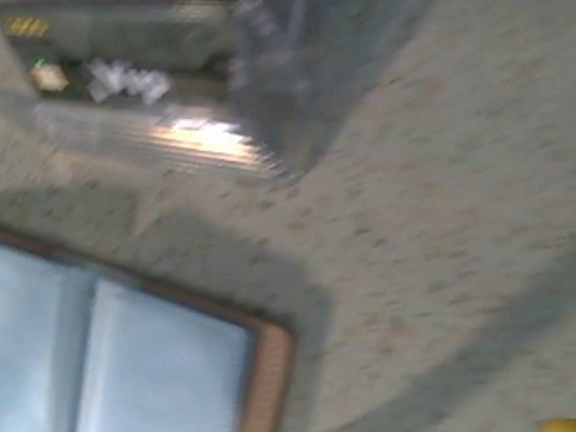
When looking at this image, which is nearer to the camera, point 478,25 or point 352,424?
point 478,25

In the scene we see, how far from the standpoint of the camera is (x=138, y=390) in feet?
0.729

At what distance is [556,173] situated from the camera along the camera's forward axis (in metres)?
0.181

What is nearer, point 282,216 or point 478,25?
point 478,25

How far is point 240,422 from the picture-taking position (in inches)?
8.32

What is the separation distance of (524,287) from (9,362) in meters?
0.187

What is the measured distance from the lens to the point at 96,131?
0.214 meters

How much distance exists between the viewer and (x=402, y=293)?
0.198 metres

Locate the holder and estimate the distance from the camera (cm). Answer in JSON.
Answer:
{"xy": [108, 399], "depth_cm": 22.7}

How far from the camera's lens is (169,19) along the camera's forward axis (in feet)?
0.552

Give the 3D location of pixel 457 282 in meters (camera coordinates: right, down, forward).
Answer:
(0.047, 0.019, 0.192)

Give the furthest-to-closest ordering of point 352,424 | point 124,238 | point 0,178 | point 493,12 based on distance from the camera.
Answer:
1. point 0,178
2. point 124,238
3. point 352,424
4. point 493,12

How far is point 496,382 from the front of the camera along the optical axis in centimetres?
19.0

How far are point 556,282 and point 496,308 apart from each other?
17 mm

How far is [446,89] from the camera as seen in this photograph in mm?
190

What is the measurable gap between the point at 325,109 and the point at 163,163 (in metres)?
0.061

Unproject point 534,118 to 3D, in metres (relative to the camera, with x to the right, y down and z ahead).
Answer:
(0.064, -0.026, 0.182)

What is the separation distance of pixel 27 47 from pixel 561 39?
0.153m
